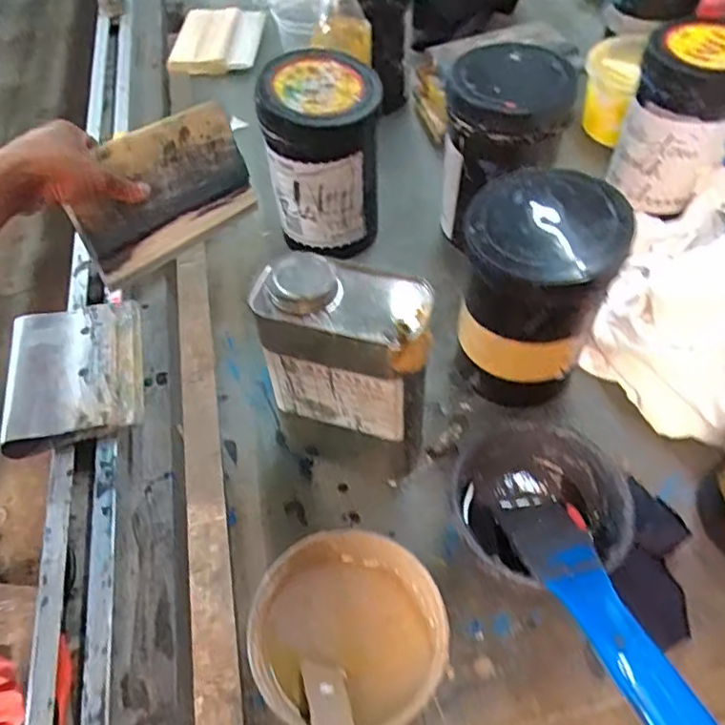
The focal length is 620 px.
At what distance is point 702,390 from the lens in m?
0.463

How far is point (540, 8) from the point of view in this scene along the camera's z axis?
100.8cm

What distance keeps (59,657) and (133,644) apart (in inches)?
1.80

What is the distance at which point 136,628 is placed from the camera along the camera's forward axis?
433 millimetres

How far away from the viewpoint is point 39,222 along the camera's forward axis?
1.332m

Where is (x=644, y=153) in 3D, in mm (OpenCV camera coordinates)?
(278, -207, 609)

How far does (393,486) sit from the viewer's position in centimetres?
49.0

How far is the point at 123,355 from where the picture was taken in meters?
0.530

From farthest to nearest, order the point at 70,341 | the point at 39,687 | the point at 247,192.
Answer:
the point at 247,192
the point at 70,341
the point at 39,687

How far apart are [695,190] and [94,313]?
1.894 feet

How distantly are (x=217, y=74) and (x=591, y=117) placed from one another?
0.484 metres

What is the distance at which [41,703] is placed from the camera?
381mm

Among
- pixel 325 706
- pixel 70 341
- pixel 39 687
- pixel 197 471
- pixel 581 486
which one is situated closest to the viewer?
pixel 325 706

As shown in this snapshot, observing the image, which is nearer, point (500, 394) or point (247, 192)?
point (500, 394)

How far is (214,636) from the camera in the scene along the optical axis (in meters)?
1.246

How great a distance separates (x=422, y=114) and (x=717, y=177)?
1.206 ft

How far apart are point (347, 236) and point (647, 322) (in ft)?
0.963

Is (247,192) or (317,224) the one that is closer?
(317,224)

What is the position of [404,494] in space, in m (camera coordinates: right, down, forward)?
(0.034, 0.105, 0.489)

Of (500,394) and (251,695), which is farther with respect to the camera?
(500,394)

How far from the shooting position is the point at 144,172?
1.798 ft

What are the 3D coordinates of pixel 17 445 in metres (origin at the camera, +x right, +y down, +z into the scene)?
(-0.262, 0.063, 0.468)

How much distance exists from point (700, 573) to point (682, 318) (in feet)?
0.681
